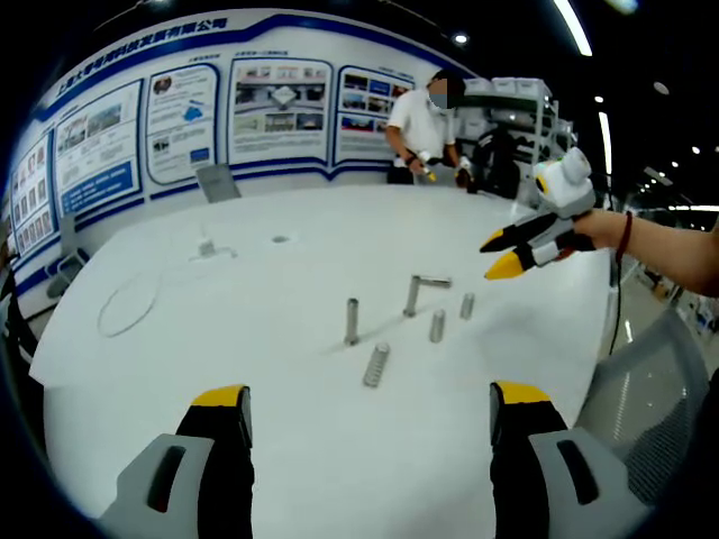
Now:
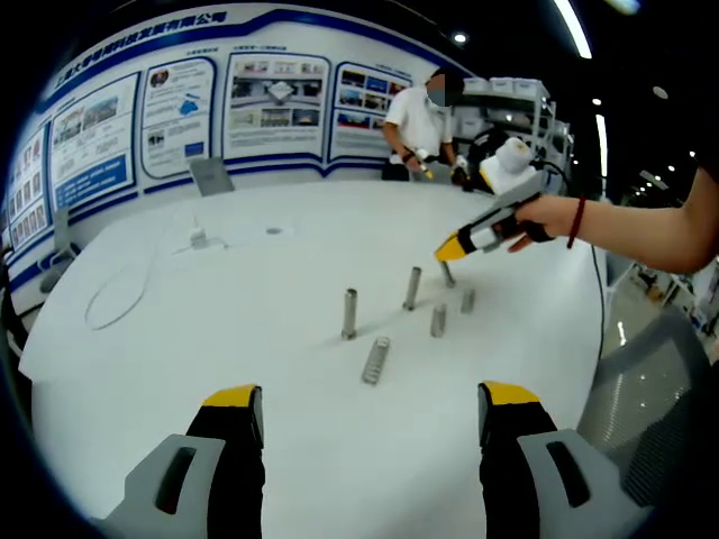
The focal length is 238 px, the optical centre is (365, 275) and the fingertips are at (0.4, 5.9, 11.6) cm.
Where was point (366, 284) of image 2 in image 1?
[367, 293]
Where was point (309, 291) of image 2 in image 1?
[313, 299]
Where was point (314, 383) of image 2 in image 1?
[317, 387]
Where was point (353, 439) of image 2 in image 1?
[353, 439]
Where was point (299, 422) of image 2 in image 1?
[303, 423]
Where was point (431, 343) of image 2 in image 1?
[431, 347]
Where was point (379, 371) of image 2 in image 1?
[379, 375]
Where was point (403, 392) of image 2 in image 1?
[402, 395]
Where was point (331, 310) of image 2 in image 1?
[334, 317]
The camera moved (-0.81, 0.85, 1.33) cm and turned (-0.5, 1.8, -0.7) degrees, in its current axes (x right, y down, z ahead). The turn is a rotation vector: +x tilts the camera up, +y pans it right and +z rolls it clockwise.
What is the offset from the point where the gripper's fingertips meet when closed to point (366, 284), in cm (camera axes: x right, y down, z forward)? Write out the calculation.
In image 1: (367, 293)
Lens distortion: small
Without the rotation = (367, 293) rotated by (0.5, -1.8, 0.7) degrees = (359, 291)
Parallax in x = 359 − 366 = -7 px, too small to triangulate
Depth by eye ≈ 34.6 cm
Right of the camera = (x − centre x) × depth / focal length = (366 − 365) × 34.6 / 238 = 0.1 cm
Down from the camera = (y − centre y) × depth / focal length = (284 − 275) × 34.6 / 238 = 1.3 cm
From the fingertips = (right, down, depth) − fingertips = (0.1, 1.3, 34.6) − (0.4, 5.9, 11.6) = (-0.3, -4.6, 23.0) cm
Between the fingers? no
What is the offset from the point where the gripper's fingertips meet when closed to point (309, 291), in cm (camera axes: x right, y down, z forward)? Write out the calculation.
In image 1: (313, 299)
Lens distortion: small
Without the rotation = (313, 299) rotated by (0.5, -1.8, 0.7) degrees = (305, 296)
Parallax in y = 296 − 291 = 5 px, too small to triangulate
Depth by eye ≈ 31.9 cm
Right of the camera ≈ -7.7 cm
Down from the camera ≈ 2.2 cm
From the fingertips = (right, down, depth) − fingertips = (-7.7, 2.2, 31.9) − (0.4, 5.9, 11.6) = (-8.1, -3.7, 20.3) cm
Between the fingers? no
